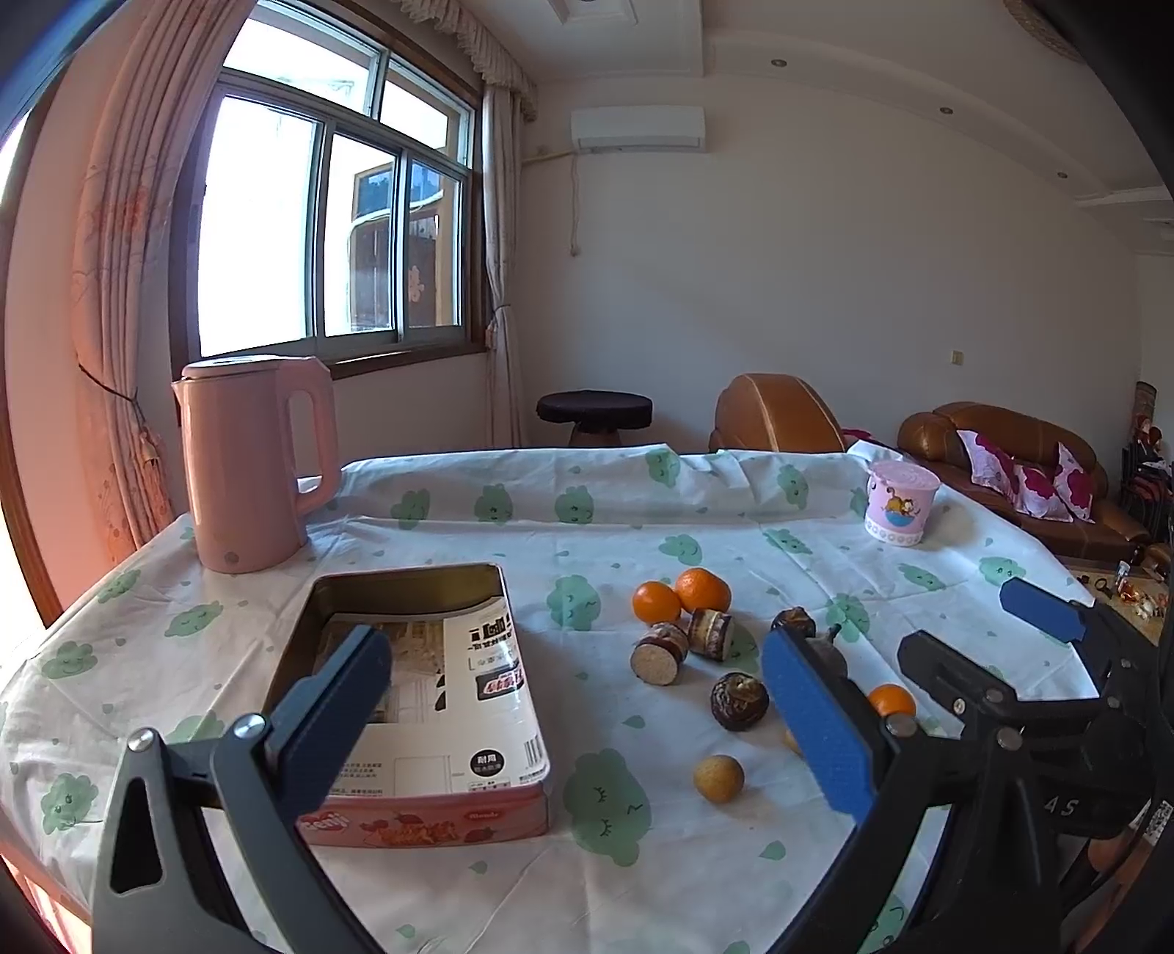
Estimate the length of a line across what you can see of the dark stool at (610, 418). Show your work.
Real span ≈ 55.2 cm
Opposite edges: (541, 418), (651, 418)
Apparent span = 651 − 541 = 110 px
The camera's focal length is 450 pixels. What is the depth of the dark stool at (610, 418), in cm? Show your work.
Distance = focal length × real span / apparent span = 450 × 55.2 / 110 = 225.8 cm
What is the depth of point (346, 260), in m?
1.390
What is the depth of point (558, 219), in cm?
231.1
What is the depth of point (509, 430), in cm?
246.6
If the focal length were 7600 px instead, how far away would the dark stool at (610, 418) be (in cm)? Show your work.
Distance = focal length × real span / apparent span = 7600 × 55.2 / 110 = 3813.8 cm
